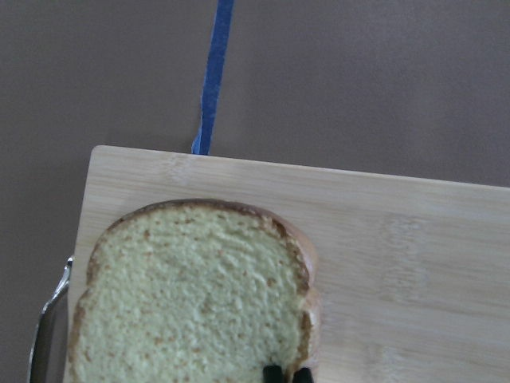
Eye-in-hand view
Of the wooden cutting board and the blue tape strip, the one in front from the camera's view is the wooden cutting board.
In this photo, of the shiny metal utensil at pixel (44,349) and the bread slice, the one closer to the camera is the bread slice.
